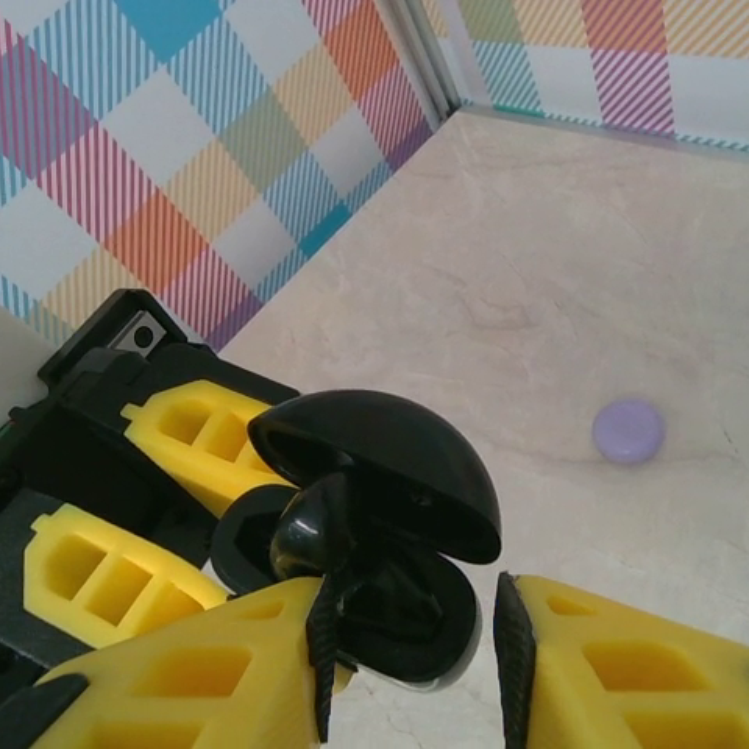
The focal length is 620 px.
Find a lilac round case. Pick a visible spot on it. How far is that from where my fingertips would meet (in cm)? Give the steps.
Where the fingertips would meet: at (414, 607), depth ≈ 9.3 cm
Lilac round case: at (629, 429), depth ≈ 44.4 cm
Forward = object depth - fingertip depth = 44.4 - 9.3 = 35.1 cm
Right of the fingertips ≈ 16.2 cm
Down from the fingertips ≈ 0.4 cm
Straight-line distance = sqrt(forward^2 + right^2 + down^2) = sqrt(35.1^2 + 16.2^2 + 0.4^2) = 38.7 cm
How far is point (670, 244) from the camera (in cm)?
54.2
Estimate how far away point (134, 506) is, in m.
0.159
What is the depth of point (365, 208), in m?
0.772
